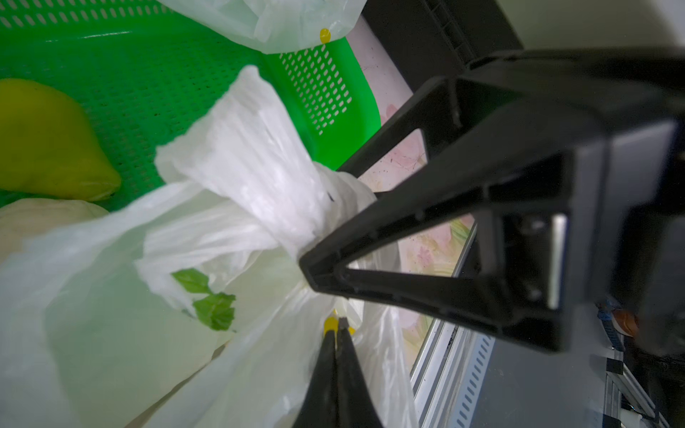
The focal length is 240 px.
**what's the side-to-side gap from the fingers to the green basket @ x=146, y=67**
Left: 19.4 cm

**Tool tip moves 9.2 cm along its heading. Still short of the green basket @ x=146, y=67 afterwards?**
Yes

